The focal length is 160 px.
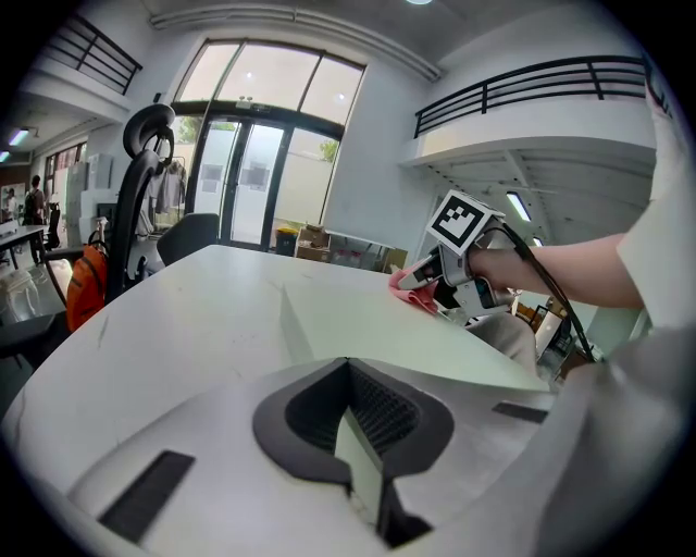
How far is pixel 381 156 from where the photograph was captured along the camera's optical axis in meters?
2.68

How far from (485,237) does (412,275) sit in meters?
0.12

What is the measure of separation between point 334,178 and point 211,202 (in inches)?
89.68

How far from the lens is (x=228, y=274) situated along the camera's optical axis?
1.034 feet

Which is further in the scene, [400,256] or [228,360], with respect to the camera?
[400,256]

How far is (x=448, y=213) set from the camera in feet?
0.60

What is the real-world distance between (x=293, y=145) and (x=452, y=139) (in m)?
2.63

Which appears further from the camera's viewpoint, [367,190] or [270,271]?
[367,190]

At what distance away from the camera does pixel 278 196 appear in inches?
107.49

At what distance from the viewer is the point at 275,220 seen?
2879mm

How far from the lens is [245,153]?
2.23m

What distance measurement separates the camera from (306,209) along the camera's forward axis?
2970 mm

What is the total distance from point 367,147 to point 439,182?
1.88 metres

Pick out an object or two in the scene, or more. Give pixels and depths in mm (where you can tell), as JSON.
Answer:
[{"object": "cloth", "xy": [418, 292], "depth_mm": 266}, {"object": "mat", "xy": [370, 327]}]

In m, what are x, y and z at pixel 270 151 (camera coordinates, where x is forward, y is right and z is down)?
(2.354, -1.344, -2.259)

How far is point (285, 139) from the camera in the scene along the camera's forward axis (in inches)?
91.92

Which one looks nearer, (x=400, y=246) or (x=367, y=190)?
(x=367, y=190)

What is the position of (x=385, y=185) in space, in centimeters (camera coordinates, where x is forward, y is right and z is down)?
(292.5, 77.6, -181.9)
